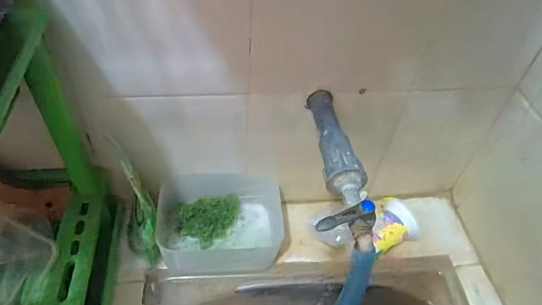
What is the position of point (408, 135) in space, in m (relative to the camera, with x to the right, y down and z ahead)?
(0.187, -0.023, 0.554)

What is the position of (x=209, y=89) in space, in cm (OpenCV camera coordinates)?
(-7.1, -7.3, 46.2)

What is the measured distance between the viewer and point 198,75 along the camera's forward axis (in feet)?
1.465

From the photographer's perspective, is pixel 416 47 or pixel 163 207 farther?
pixel 163 207

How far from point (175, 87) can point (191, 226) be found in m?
0.205

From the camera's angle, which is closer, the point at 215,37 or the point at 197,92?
the point at 215,37

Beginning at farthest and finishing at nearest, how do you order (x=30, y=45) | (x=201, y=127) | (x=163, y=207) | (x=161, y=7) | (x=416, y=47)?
1. (x=163, y=207)
2. (x=201, y=127)
3. (x=416, y=47)
4. (x=161, y=7)
5. (x=30, y=45)

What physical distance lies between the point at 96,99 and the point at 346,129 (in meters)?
0.301

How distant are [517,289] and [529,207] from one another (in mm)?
109

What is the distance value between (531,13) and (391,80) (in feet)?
0.504

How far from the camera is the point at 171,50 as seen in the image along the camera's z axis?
0.420 metres

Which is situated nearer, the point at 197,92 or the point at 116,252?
the point at 197,92

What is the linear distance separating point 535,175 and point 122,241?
541mm

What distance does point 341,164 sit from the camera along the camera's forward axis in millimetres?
396

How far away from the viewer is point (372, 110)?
1.703 feet

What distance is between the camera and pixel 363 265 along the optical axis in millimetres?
354

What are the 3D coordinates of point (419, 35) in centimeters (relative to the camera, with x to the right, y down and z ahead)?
(16.2, -12.8, 44.4)

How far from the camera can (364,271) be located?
1.175 feet

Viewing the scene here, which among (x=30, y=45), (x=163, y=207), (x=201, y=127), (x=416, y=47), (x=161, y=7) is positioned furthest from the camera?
(x=163, y=207)

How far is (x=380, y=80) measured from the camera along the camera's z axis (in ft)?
1.598

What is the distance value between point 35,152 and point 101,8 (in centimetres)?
24.4

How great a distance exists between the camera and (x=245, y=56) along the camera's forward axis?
43.4cm

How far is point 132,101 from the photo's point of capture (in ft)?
1.509
